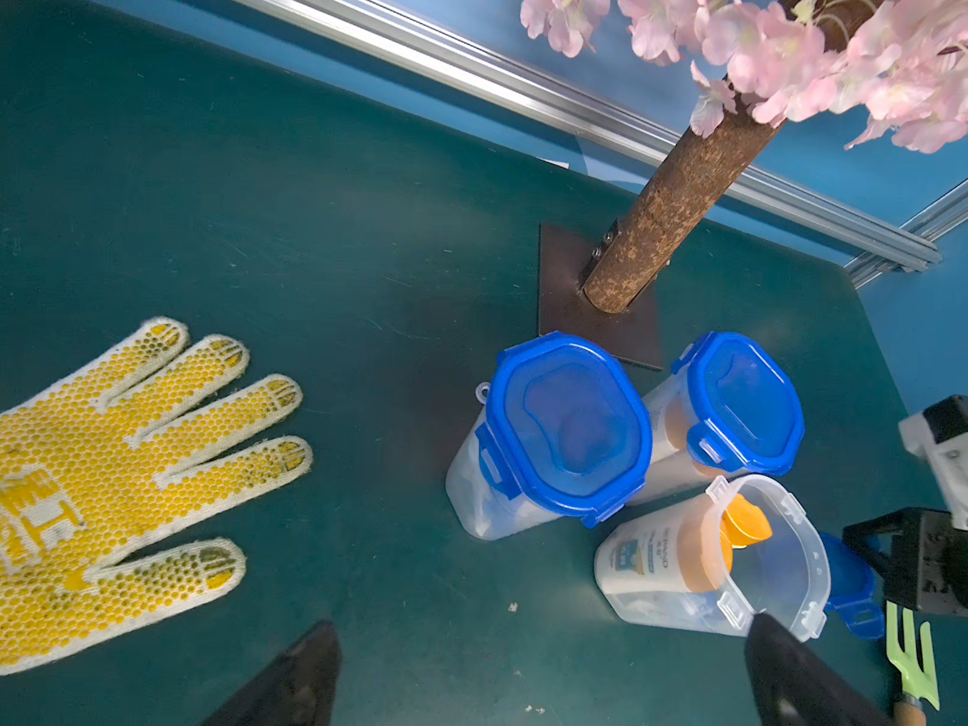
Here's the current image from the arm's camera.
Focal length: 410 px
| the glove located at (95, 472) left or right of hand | left |
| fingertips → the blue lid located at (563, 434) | 10.5cm |
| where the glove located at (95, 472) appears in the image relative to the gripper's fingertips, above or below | above |
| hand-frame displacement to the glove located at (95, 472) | 24.5cm to the left, 4.7cm down, 12.0cm forward |
